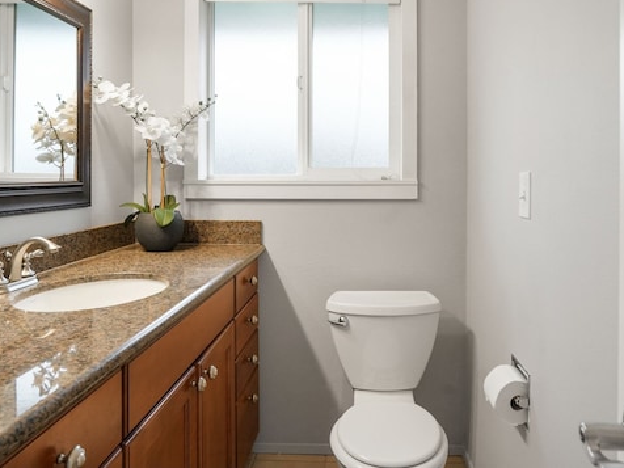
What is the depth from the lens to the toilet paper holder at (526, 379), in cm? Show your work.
Edges: (515, 356), (516, 410)
Real size parallel to the image plane ≈ 14.6 cm
Apparent size = √((516 − 515)² + (410 − 356)²) = 54 px
Focal length ≈ 450 px
Depth = focal length × real size ÷ apparent size = 450 × 14.6 ÷ 54 = 121.7 cm
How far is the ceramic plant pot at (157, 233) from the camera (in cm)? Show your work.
Edges: (134, 231), (184, 231)
Real size parallel to the image plane ≈ 20.0 cm
Apparent size = 184 − 134 = 50 px
Depth = focal length × real size ÷ apparent size = 450 × 20.0 ÷ 50 = 180.0 cm
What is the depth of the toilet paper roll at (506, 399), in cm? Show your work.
Edges: (510, 364), (510, 425)
Real size parallel to the image plane ≈ 16.6 cm
Apparent size = 425 − 364 = 61 px
Depth = focal length × real size ÷ apparent size = 450 × 16.6 ÷ 61 = 122.5 cm
